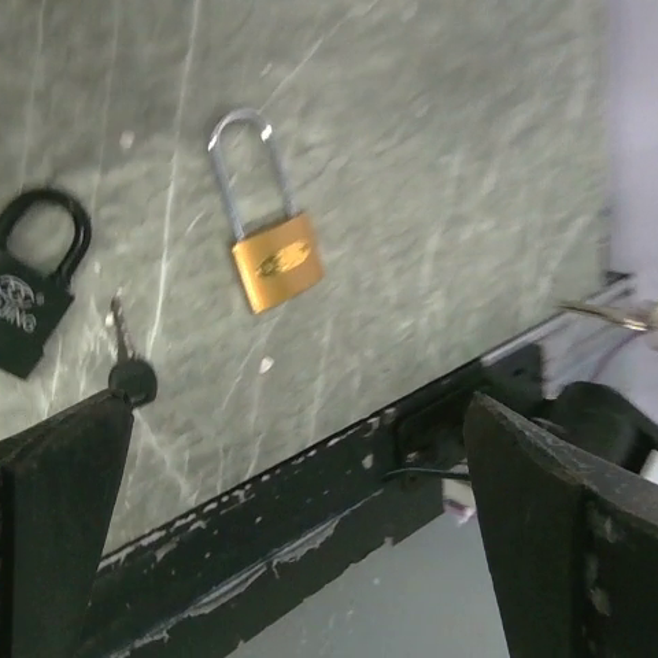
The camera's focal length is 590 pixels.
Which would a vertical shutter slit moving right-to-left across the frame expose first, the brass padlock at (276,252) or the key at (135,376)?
the brass padlock

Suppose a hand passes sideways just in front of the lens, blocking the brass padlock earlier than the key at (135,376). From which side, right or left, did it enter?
right

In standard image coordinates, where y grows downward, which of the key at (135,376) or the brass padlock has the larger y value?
the key

